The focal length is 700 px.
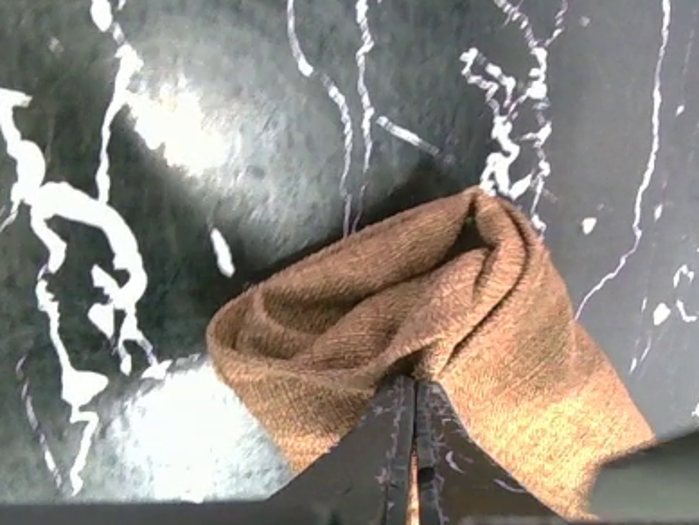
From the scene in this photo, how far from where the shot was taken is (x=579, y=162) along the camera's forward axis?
0.185m

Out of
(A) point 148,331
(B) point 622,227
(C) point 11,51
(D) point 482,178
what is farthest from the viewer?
(B) point 622,227

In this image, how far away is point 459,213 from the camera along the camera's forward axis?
0.157 metres

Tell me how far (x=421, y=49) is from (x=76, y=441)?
112 mm

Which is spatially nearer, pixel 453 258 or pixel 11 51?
pixel 11 51

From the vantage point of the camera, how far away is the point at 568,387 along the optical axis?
6.89 inches

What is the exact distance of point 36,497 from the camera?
15.1 cm

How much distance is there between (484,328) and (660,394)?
4.54 inches

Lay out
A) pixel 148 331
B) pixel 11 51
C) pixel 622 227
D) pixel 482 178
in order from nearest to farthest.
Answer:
pixel 11 51, pixel 148 331, pixel 482 178, pixel 622 227

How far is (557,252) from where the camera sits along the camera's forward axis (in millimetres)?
191

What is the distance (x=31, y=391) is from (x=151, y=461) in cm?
3.0

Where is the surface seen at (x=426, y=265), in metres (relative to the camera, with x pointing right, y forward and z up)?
(0.018, 0.158, -0.001)

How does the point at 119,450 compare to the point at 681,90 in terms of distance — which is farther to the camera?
the point at 681,90

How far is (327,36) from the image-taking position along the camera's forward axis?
0.488 ft

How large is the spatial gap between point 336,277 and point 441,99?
4.9cm

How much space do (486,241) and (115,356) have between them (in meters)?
0.083

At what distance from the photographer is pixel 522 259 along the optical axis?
154mm

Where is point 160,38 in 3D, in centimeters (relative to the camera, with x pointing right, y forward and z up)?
(-3.5, 13.7, 4.1)

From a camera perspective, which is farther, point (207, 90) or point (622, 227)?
point (622, 227)

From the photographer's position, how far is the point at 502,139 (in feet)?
0.568

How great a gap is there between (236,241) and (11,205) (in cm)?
4.2

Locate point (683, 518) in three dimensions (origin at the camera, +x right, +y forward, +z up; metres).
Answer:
(0.072, 0.140, -0.055)

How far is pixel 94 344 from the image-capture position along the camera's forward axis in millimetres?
147
